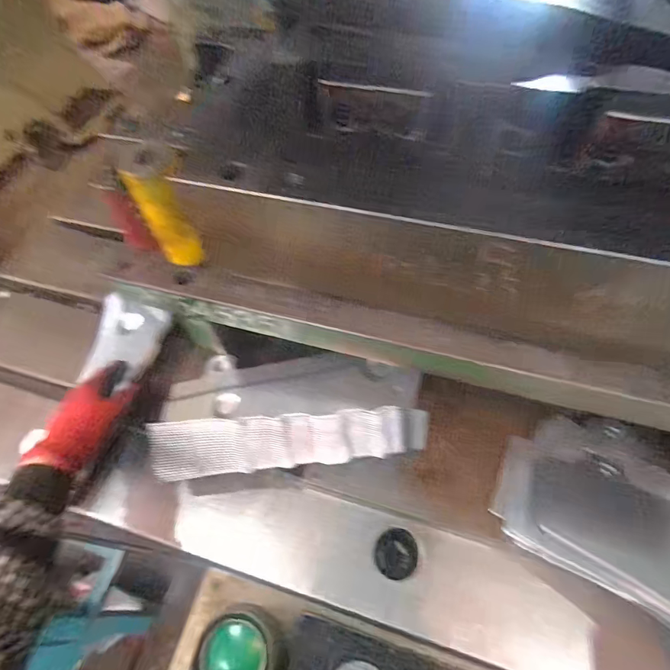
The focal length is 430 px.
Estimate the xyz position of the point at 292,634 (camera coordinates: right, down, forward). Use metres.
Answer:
(-0.049, 0.347, 0.499)

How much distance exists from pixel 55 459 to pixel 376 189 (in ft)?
1.265

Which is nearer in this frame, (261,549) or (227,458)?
(227,458)

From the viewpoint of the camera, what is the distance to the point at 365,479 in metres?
0.507

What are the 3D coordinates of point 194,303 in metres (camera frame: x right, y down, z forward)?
(-0.150, -0.034, 0.457)

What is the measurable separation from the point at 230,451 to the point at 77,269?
61.0cm

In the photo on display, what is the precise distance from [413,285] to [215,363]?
28.1 centimetres

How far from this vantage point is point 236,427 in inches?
17.45

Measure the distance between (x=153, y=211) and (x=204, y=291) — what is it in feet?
0.345

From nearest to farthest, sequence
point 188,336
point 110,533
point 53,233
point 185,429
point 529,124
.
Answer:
point 529,124
point 185,429
point 188,336
point 53,233
point 110,533

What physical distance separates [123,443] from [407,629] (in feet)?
1.316

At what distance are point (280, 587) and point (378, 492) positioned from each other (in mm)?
162

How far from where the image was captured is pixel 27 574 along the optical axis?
0.329 meters

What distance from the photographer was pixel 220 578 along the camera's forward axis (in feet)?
1.765

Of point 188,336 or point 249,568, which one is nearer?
point 249,568

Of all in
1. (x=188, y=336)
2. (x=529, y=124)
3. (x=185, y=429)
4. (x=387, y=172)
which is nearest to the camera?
(x=529, y=124)

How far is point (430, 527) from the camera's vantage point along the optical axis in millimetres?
483

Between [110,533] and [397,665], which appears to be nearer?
[397,665]

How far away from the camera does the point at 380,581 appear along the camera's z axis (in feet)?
1.577

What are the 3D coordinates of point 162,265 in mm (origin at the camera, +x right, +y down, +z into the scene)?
(-190, -77, 474)

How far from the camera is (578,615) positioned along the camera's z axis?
16.75 inches

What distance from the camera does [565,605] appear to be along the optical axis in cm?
42.9

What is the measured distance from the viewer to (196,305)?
45.9 centimetres
